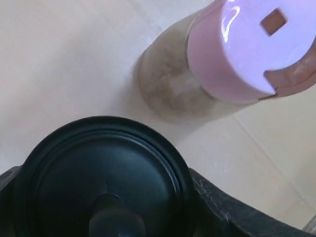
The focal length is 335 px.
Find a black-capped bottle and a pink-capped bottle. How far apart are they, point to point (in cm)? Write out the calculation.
Black-capped bottle: at (98, 174), depth: about 10.8 cm
Pink-capped bottle: at (264, 32), depth: about 11.5 cm
Offset in the image plane: about 7.4 cm
Depth offset = 11.5 - 10.8 = 0.7 cm
Total distance = sqrt(offset in the image plane^2 + depth offset^2) = sqrt(7.4^2 + 0.7^2) = 7.4 cm
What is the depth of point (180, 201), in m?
0.112
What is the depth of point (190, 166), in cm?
22.5
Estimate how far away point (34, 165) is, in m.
0.111
